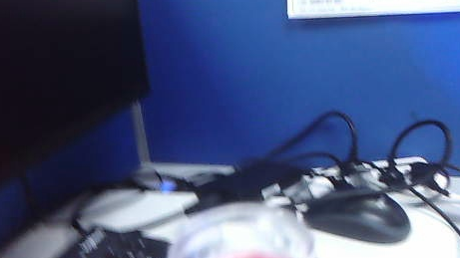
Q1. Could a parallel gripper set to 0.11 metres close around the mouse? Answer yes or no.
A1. yes

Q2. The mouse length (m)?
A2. 0.103

